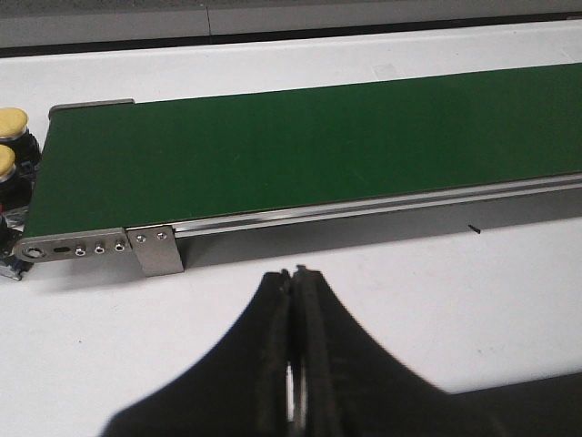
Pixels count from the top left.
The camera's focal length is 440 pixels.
Depth reading at the green conveyor belt at (300, 150)?
(a) 0.09 meters (b) 0.40 meters (c) 0.19 meters

(b) 0.40 meters

Which is further into the scene, point (166, 276) or point (424, 78)?
(a) point (166, 276) (b) point (424, 78)

(b) point (424, 78)

How far back from the lens is point (379, 383)?
(a) 0.07 meters (b) 0.15 meters (c) 0.32 meters

(a) 0.07 meters

Quick one: depth of point (209, 76)?
(a) 0.58 meters (b) 0.38 meters (c) 0.88 meters (d) 0.25 meters

(a) 0.58 meters

Point (166, 276) to the green conveyor belt at (300, 150), how far?
(a) 0.33 meters (b) 0.08 meters (c) 0.16 meters (d) 0.66 meters

(c) 0.16 meters

Between point (416, 355) and point (429, 129), how much farther out is the latter?
(a) 0.06 meters (b) 0.01 meters (c) 0.03 meters

(a) 0.06 meters

Can you estimate how far point (416, 355) is from point (429, 129)?
(a) 0.20 meters (b) 0.09 meters

(a) 0.20 meters

If I'm looking through this camera, how far away is point (216, 34)?
(a) 1.98 meters (b) 1.11 meters (c) 3.53 meters (d) 0.62 meters

(d) 0.62 meters

